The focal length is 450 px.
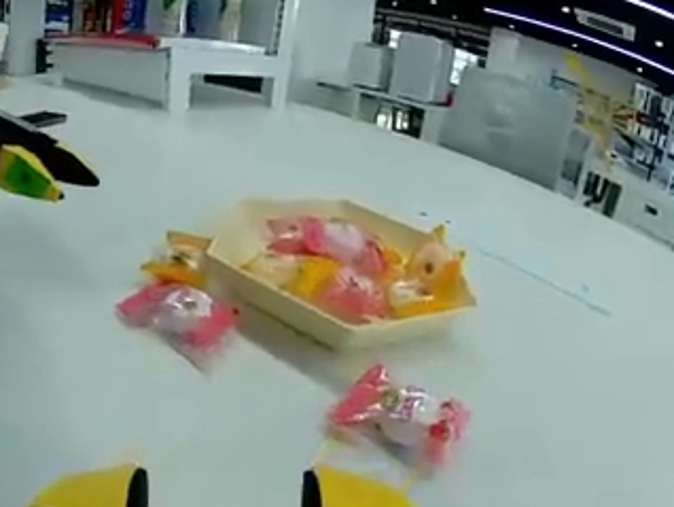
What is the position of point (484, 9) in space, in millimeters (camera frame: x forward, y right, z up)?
(5591, 2355, 3440)

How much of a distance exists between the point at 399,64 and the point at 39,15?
19.477 feet

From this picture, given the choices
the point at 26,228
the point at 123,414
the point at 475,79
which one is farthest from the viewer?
the point at 475,79

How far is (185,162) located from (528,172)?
3.898ft

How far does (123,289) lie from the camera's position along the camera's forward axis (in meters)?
0.285

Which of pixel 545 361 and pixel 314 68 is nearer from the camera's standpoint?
pixel 545 361

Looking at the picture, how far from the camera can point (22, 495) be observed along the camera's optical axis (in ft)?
0.430

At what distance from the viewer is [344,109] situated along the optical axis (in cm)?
315.7

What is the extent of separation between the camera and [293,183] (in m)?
0.583

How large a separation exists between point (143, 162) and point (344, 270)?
0.375 m

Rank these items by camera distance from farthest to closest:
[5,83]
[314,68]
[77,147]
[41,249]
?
1. [314,68]
2. [5,83]
3. [77,147]
4. [41,249]

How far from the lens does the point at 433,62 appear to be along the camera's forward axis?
7.853 feet

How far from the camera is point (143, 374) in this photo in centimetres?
22.1

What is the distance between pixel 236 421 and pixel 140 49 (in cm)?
97.3

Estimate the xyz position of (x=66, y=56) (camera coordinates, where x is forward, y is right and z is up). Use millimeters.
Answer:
(1103, -801, 633)

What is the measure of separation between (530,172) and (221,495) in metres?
1.452

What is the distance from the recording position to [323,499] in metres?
0.092

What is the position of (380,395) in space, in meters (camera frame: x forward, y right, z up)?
(0.232, 0.026, -0.075)

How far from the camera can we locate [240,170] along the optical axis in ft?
1.945

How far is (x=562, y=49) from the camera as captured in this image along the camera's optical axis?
5.672m

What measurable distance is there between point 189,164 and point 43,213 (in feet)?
0.800

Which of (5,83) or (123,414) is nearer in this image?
(123,414)

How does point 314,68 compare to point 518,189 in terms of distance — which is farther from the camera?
point 314,68
